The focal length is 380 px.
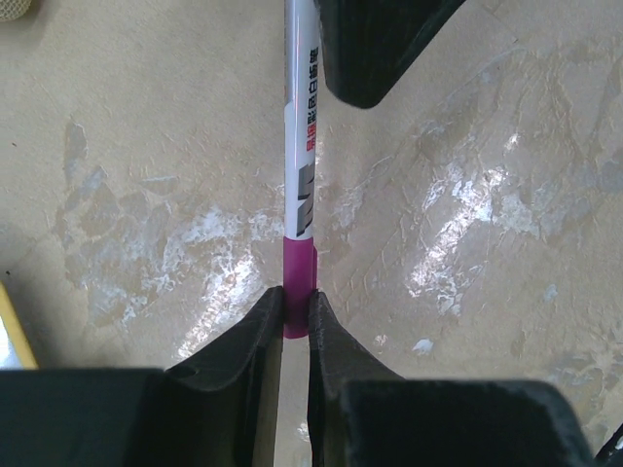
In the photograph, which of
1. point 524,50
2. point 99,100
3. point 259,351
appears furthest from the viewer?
point 99,100

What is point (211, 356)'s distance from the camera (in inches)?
3.23

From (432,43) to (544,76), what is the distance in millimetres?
58

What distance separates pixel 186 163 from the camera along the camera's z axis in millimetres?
206

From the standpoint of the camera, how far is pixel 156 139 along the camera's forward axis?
0.21 m

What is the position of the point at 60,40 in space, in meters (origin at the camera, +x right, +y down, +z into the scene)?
(-0.141, -0.108, 0.206)

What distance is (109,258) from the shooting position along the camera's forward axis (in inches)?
8.41

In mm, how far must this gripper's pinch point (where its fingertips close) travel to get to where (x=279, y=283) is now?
59

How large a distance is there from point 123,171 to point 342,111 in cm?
12.5

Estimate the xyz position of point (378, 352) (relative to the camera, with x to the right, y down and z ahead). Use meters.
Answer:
(0.033, 0.063, 0.205)

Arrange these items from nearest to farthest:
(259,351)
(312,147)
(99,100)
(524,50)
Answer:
(259,351) → (312,147) → (524,50) → (99,100)

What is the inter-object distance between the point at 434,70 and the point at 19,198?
24.0cm

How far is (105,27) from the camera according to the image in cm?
20.4

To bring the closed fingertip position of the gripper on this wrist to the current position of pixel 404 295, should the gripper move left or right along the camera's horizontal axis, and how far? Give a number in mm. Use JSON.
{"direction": "right", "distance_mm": 54}

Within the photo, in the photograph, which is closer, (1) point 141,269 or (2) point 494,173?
(2) point 494,173

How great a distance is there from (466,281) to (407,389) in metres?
0.18

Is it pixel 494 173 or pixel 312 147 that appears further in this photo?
pixel 494 173

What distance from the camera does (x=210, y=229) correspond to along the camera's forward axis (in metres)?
0.21

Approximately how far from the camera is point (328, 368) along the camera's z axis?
0.251 ft

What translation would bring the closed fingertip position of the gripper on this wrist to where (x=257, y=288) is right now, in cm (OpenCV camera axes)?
(-2.5, 0.4, 5.9)

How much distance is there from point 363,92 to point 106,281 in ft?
0.64

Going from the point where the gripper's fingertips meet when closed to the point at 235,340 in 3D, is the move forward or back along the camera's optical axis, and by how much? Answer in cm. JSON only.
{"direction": "back", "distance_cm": 5.5}

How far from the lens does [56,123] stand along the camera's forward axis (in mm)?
210

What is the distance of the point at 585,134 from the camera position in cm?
18.7

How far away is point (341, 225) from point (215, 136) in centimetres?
8.2

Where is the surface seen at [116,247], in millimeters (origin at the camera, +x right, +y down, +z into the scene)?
(-114, 6, 213)
